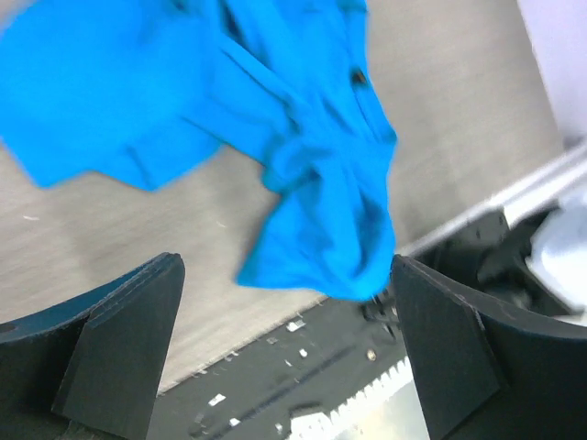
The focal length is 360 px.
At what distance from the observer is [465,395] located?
89 mm

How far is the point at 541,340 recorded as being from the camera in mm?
64

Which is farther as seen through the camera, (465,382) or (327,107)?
(327,107)

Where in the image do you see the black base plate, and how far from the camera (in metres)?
(275, 385), 0.335 metres

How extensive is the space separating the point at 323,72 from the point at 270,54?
0.245 ft

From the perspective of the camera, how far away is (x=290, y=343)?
0.341 metres

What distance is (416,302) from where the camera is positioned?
0.401 feet

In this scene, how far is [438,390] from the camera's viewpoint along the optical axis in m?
0.104

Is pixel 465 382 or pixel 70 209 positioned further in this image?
pixel 70 209

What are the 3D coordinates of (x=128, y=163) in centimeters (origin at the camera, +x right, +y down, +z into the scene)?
(-12.9, -4.5, 27.8)

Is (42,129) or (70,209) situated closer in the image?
(42,129)

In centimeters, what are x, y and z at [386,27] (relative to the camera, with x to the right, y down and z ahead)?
(9.9, -21.0, 38.4)

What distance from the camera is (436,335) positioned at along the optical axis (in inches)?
4.18

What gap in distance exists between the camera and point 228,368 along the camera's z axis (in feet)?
1.051

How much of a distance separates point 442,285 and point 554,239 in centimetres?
20.0

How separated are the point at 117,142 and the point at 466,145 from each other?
0.368 meters

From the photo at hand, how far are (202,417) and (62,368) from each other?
0.279 meters

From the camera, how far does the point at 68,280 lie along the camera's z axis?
0.279 m
